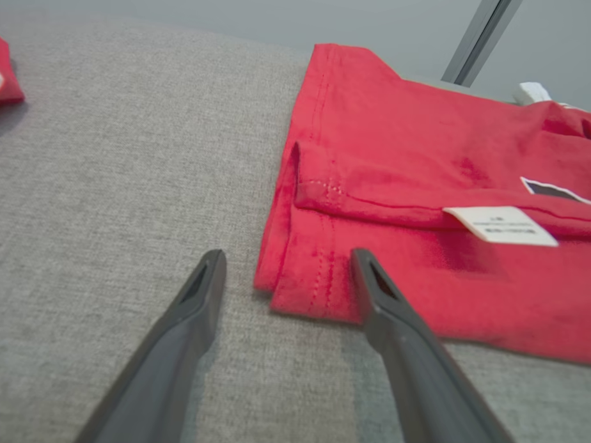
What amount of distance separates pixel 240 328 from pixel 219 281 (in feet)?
0.059

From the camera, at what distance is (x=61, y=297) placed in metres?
0.096

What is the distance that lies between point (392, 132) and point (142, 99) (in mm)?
140

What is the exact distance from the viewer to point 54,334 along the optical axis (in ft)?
0.292

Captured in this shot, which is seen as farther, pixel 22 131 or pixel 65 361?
pixel 22 131

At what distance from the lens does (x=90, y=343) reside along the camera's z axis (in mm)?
90

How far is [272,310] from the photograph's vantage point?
0.105 m

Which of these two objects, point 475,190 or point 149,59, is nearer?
point 475,190

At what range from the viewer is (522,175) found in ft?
0.554

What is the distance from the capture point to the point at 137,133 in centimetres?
14.9

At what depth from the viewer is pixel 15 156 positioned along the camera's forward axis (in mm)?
127

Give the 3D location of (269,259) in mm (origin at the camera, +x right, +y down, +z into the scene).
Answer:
(-9, 13, 104)

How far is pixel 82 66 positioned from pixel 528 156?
27.3 centimetres

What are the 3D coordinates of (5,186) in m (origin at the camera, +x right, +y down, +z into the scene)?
(-0.111, -0.013, 0.117)

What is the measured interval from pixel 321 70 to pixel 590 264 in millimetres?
181

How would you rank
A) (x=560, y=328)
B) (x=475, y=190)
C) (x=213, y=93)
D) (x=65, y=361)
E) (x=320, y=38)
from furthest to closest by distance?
(x=320, y=38) > (x=213, y=93) > (x=475, y=190) > (x=560, y=328) > (x=65, y=361)

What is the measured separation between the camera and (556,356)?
110 millimetres

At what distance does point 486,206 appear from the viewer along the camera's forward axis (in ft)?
0.410

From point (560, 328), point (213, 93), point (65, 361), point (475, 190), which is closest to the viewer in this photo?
point (65, 361)

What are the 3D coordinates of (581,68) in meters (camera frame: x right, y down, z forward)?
(0.512, -0.274, 0.539)

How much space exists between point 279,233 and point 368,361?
50 millimetres

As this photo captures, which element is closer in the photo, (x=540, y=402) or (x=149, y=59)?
(x=540, y=402)

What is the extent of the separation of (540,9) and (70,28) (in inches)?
25.18
